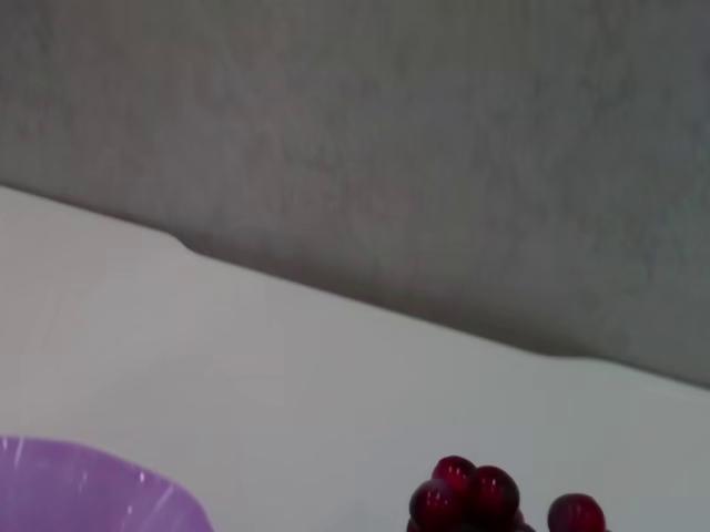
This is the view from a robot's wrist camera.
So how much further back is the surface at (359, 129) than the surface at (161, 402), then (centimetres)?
It's 13.3 cm deeper.
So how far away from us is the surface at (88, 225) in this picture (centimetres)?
Somewhere near 66.3 cm.
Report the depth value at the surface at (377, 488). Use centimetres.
Roughly 36.3 cm.
